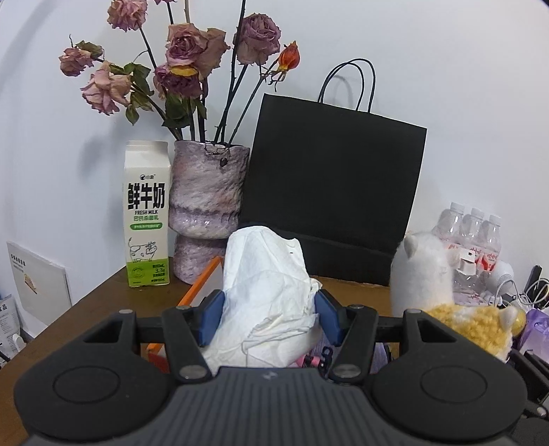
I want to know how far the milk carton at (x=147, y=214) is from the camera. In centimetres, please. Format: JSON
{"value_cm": 36.3}
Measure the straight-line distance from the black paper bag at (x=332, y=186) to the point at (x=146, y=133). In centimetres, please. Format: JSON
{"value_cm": 39.7}
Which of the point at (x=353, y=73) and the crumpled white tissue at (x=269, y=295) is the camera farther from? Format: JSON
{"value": "point at (x=353, y=73)"}
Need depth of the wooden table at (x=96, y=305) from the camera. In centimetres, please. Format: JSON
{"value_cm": 31.1}
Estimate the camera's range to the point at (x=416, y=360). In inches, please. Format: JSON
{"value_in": 2.3}
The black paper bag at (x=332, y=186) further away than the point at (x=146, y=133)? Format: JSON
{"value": false}
